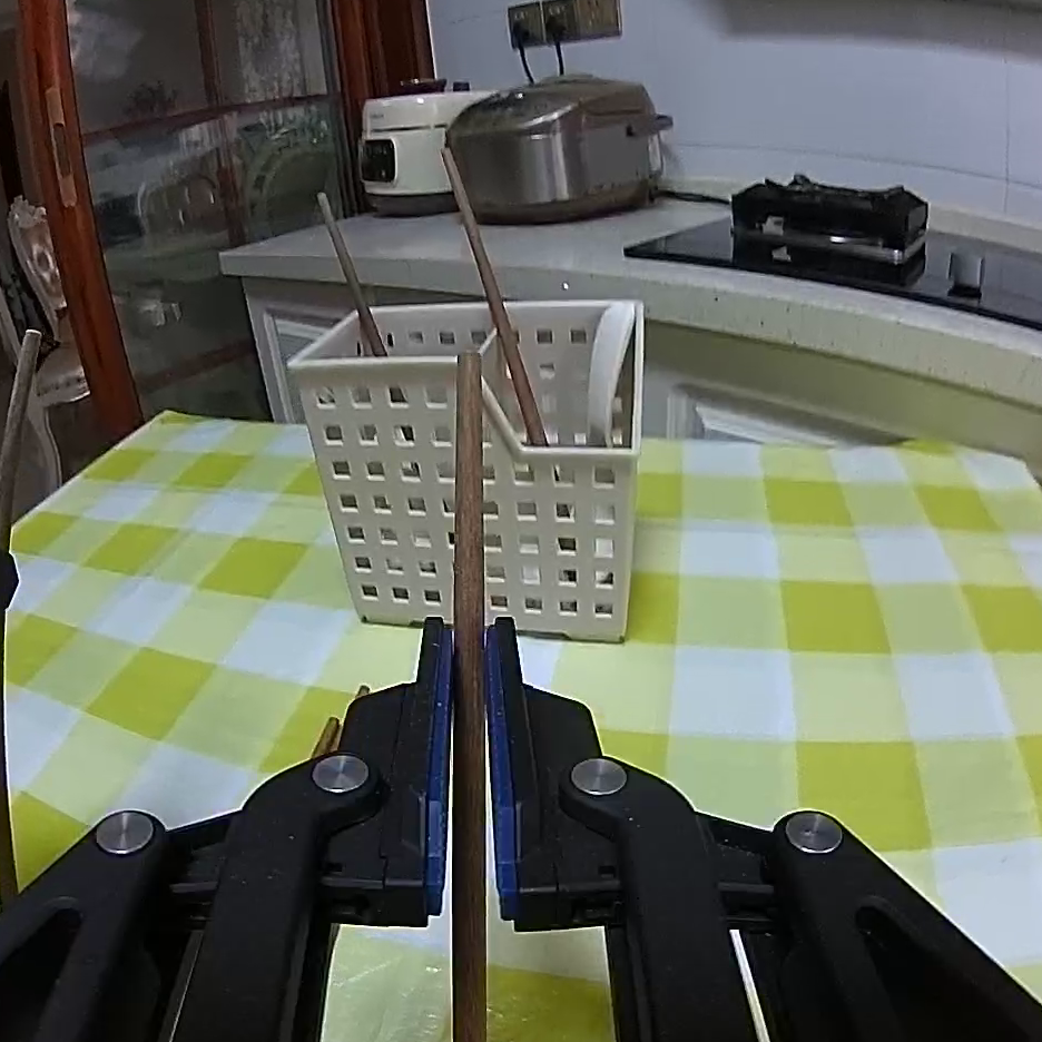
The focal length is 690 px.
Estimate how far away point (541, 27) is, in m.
1.140
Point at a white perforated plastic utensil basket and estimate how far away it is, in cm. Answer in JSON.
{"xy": [558, 509], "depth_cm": 29.7}
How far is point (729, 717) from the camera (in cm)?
27.6
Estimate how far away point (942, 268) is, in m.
0.568
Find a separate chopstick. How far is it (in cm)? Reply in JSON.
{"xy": [471, 911], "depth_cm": 9.9}
